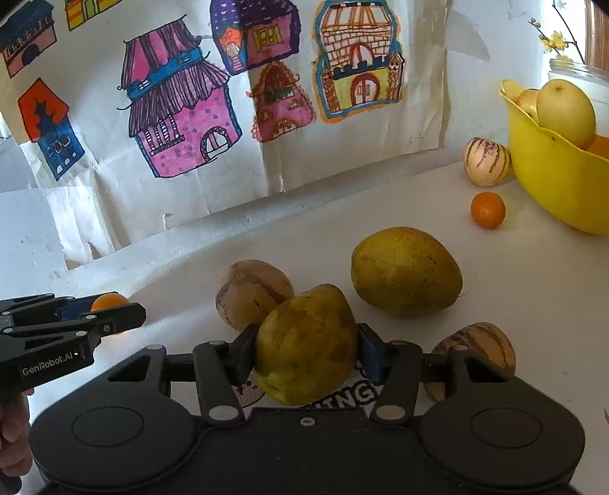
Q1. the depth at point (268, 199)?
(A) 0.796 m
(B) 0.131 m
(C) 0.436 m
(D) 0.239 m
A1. (D) 0.239 m

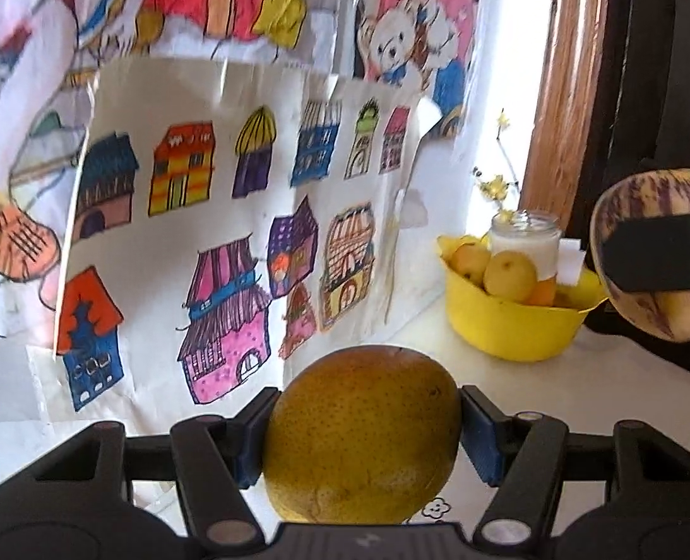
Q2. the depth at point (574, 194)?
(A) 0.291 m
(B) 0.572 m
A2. (B) 0.572 m

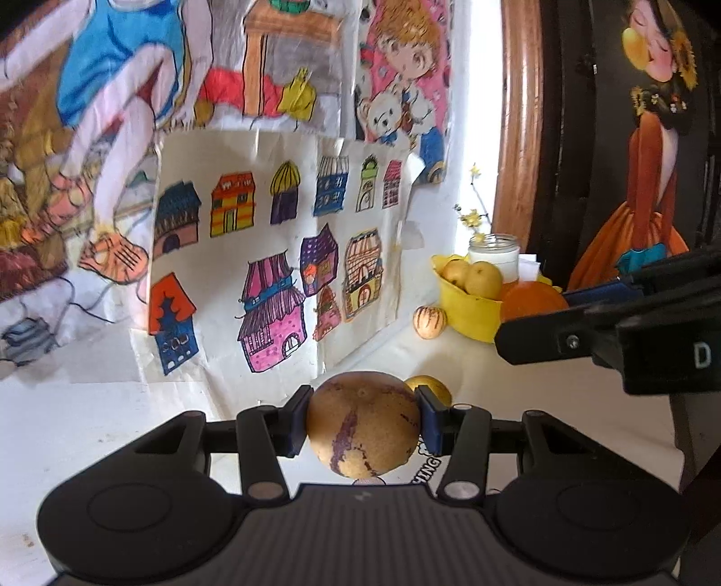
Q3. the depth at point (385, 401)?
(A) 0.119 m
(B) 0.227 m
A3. (A) 0.119 m

